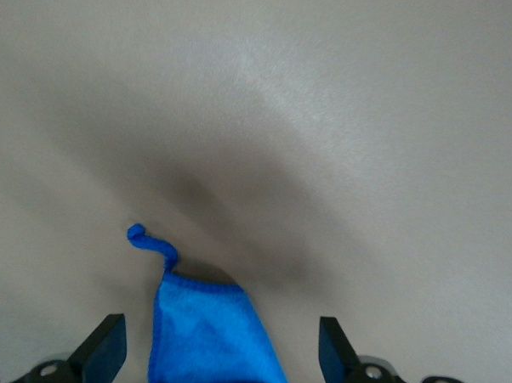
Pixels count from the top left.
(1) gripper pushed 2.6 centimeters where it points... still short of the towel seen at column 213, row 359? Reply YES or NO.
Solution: YES
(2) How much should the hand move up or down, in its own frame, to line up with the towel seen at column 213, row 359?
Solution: 4.3 centimeters down
